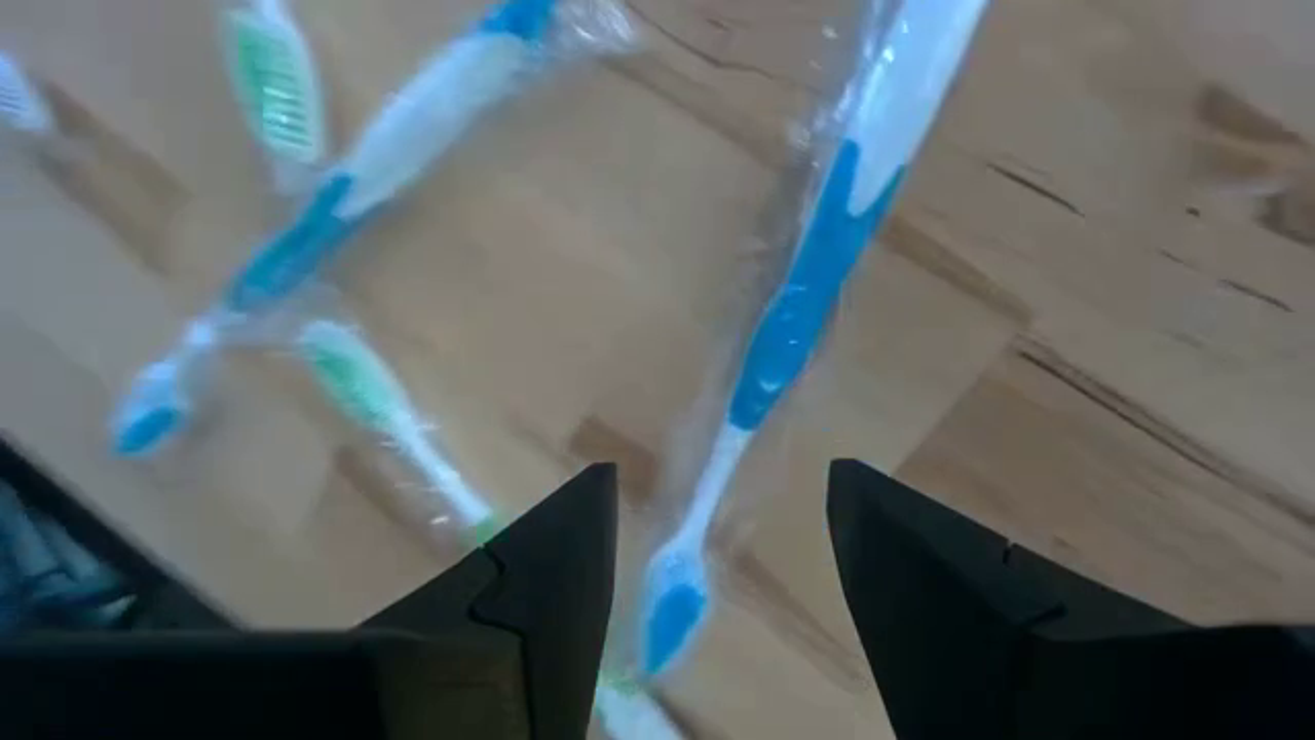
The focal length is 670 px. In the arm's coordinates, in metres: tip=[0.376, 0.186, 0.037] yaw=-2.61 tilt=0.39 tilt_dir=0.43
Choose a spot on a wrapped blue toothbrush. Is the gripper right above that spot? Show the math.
Wrapped blue toothbrush: at (792, 331)
Where the gripper would land: (783, 409)
Gap right in the image ≈ 0.000 m
Gap up in the image ≈ 0.016 m
Image right, in the arm's axes = (cos(yaw), sin(yaw)) = (cos(-2.61), sin(-2.61)) = (-0.862, -0.507)
Image up, in the arm's axes = (-sin(yaw), cos(yaw)) = (0.507, -0.862)
Move = gap right · image right + gap up · image up = 0.000 · (-0.862, -0.507) + 0.016 · (0.507, -0.862) = (0.008, -0.014) m
Target = tip + move = (0.376, 0.186) + (0.008, -0.014) = (0.384, 0.172) m
Length of the move = √(0.008² + (-0.014)²) = 0.016 m
Lined up (within 0.02 m)? 0.016 < 0.02, so yes
